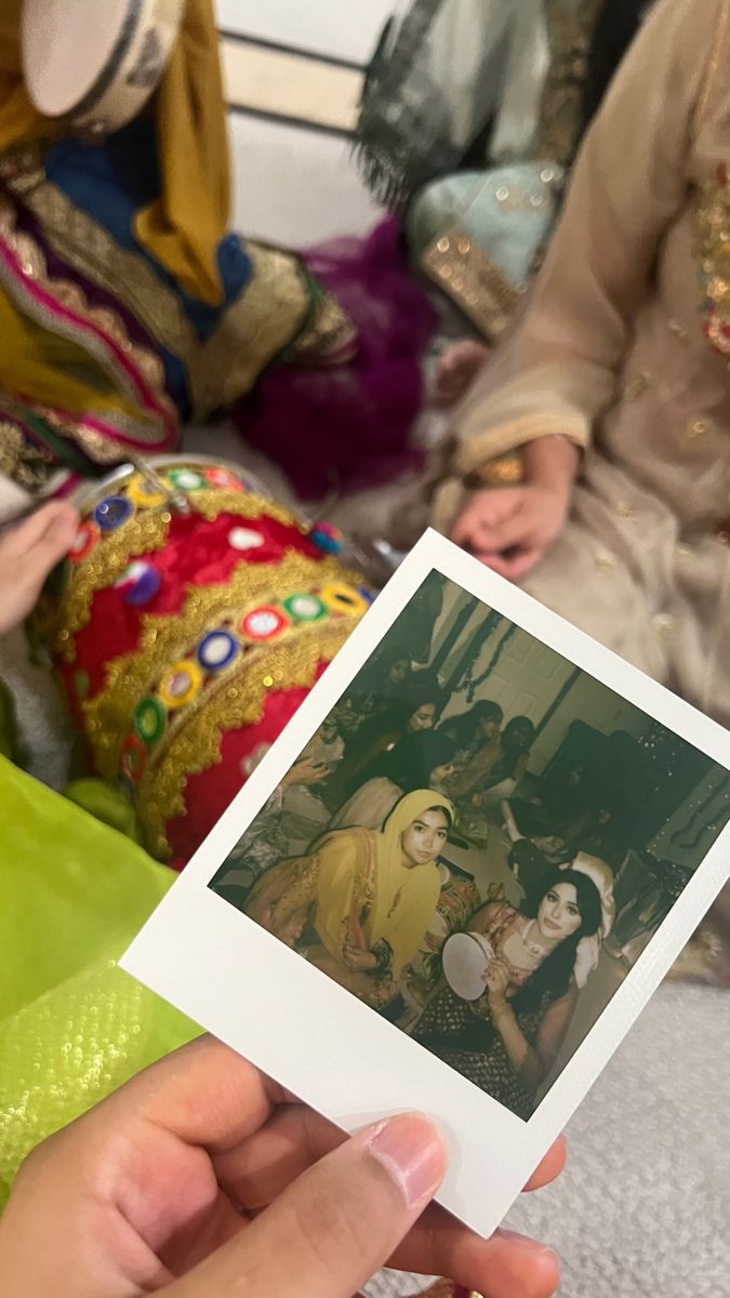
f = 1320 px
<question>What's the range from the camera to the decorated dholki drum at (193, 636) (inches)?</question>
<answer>It's about 30.9 in away.</answer>
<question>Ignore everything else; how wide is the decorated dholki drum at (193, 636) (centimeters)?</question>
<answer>Maybe 24.0 cm.</answer>
